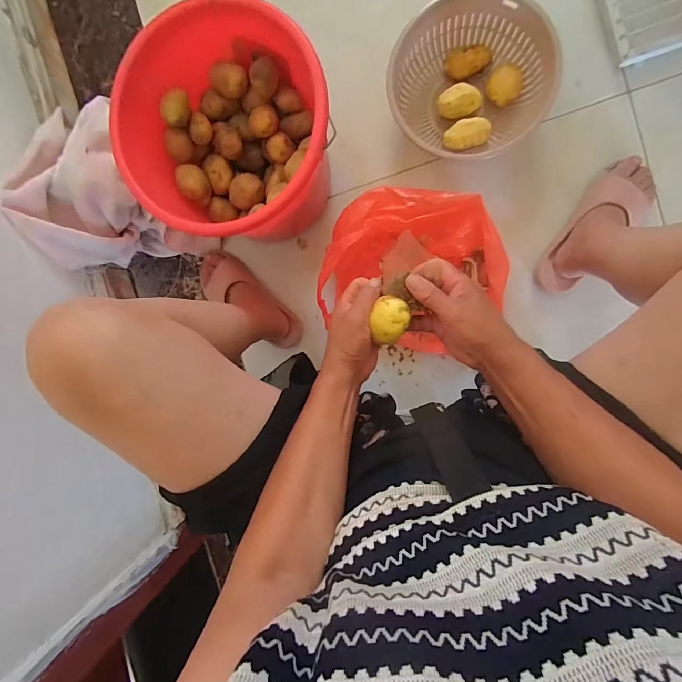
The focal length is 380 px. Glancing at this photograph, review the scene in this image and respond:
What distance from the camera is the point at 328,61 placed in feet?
2.95

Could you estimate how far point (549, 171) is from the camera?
66.4 cm

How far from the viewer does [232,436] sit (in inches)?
14.02

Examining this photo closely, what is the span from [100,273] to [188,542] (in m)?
0.53

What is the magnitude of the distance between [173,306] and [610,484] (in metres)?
0.43

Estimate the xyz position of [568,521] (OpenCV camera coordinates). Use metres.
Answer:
(0.157, 0.125, 0.263)

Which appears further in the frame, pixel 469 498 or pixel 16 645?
pixel 16 645

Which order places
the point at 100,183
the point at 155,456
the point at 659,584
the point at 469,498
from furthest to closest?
1. the point at 100,183
2. the point at 155,456
3. the point at 469,498
4. the point at 659,584

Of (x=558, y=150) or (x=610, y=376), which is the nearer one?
(x=610, y=376)

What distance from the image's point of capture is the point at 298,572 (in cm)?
32.0

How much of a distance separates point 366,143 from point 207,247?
1.557 ft

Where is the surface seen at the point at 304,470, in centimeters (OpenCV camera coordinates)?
(-3.5, 12.4, 36.3)

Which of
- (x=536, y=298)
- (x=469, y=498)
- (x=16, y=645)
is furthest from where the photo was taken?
(x=536, y=298)

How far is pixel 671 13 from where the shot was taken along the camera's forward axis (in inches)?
25.56

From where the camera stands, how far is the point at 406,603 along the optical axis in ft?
0.76

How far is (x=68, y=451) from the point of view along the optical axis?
0.55 m

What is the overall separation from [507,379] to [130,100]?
59.7cm

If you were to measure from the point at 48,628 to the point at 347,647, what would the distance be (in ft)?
1.65

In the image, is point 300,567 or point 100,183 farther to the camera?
point 100,183

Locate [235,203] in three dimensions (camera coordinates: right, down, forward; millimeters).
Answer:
(-176, -228, 638)

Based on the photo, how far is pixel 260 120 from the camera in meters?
0.60

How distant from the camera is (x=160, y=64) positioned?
53.3cm

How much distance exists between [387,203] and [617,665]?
1.993 ft
